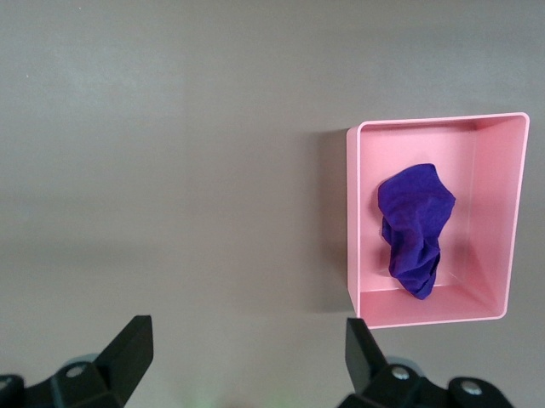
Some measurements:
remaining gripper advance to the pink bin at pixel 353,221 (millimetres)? That'd be 360 millimetres.
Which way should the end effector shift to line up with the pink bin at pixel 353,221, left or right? Pretty sure it's right.
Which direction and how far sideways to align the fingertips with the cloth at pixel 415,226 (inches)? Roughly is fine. Approximately 9 inches to the right.
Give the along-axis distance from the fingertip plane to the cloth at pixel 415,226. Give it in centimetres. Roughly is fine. Roughly 36 centimetres.
